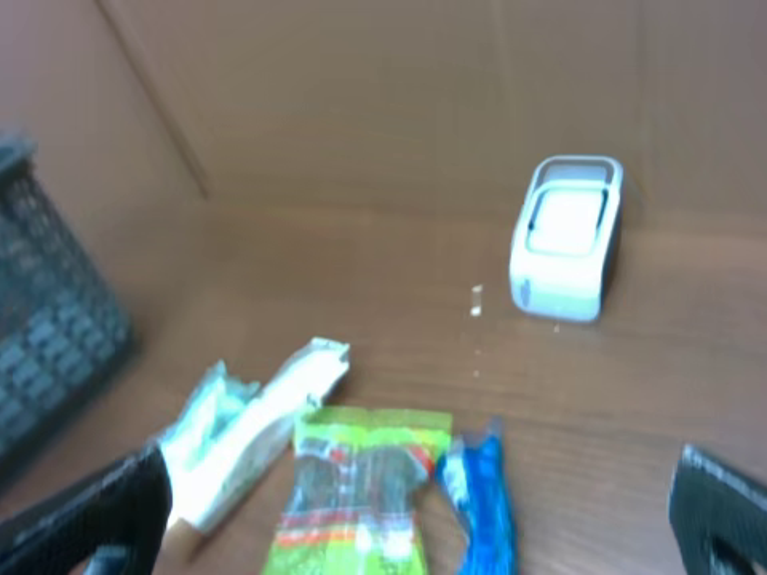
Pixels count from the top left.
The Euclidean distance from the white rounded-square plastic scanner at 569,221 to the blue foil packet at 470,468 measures 26.1 cm.
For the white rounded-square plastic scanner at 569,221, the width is 9.9 cm.
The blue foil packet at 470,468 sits 37.7 cm from the camera.
